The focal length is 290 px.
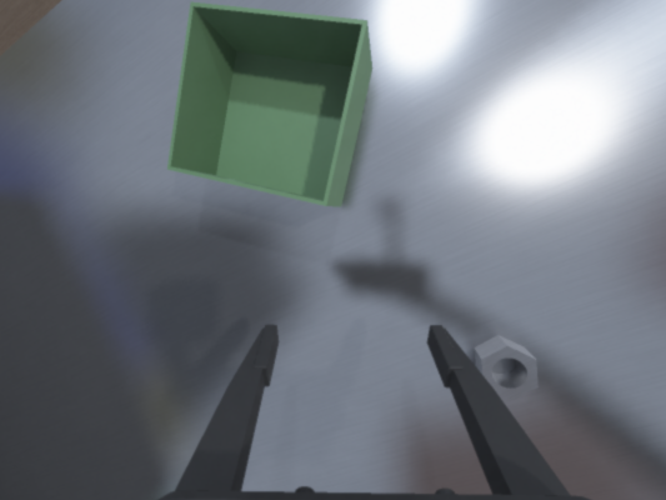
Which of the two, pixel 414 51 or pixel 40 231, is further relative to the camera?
pixel 40 231

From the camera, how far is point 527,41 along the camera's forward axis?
180 millimetres

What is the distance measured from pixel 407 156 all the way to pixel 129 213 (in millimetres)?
244

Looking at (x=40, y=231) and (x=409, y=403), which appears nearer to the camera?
(x=409, y=403)

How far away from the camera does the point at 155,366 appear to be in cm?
27.1

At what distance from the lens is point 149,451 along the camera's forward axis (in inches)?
11.25

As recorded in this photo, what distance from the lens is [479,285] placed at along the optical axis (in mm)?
207

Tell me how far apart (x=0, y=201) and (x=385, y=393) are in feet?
1.351

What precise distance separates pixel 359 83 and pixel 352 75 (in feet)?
0.053

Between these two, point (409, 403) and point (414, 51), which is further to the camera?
point (409, 403)

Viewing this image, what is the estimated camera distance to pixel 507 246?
200 millimetres

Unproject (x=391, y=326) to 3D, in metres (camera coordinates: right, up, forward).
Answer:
(0.044, -0.057, 0.223)

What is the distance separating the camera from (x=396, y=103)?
0.199m

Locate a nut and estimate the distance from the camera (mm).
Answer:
[512,378], 205 mm

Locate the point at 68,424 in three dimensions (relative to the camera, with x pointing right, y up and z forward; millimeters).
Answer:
(-276, -180, 302)

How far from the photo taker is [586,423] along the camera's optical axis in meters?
0.208

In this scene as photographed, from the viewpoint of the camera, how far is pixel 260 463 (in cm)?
26.3

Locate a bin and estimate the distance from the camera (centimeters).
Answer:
(271,100), 21.2 centimeters

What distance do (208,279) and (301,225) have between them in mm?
97
